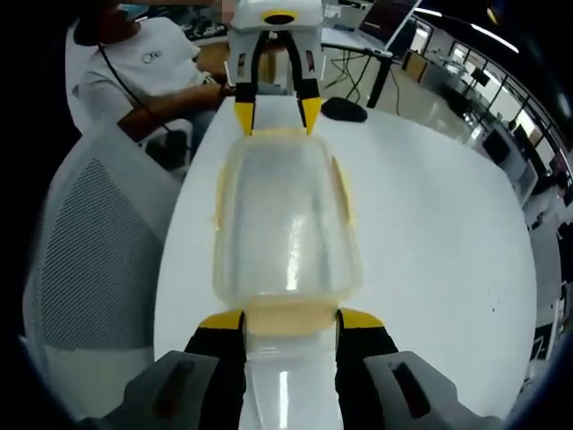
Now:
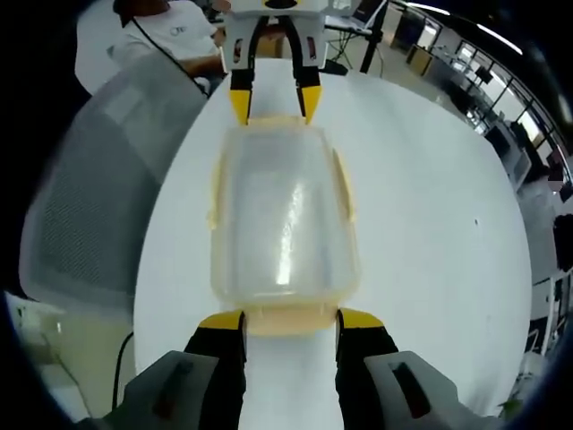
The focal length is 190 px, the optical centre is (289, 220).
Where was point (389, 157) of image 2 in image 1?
[423, 275]
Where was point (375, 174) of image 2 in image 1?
[406, 311]
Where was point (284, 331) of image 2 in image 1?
moved
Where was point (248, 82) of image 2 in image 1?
moved
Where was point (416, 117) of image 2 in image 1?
[447, 180]
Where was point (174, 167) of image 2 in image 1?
[159, 317]
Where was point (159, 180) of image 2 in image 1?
[147, 320]
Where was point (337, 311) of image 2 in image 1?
on the gripper
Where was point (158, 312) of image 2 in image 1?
out of view
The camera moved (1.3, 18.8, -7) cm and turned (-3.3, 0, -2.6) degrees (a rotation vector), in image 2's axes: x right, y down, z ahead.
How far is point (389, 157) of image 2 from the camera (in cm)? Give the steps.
Same point in image 1: (423, 275)
Lens distortion: too large to triangulate
Depth ≈ 29.0 cm
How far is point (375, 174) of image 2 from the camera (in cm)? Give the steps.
Same point in image 1: (406, 311)
Lens distortion: too large to triangulate
Depth ≈ 27.1 cm
